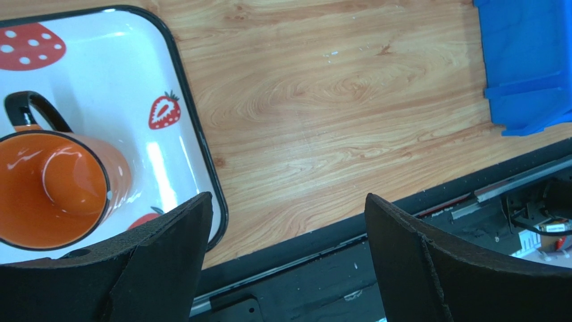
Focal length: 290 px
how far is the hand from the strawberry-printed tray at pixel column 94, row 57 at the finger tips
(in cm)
26.9 cm.

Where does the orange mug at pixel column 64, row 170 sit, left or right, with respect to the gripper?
Left.

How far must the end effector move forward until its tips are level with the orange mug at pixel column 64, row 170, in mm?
92 mm.

